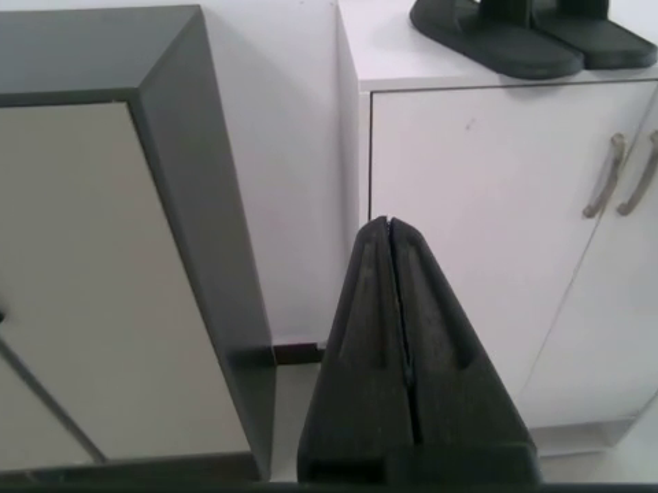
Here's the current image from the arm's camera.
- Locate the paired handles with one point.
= (646, 175)
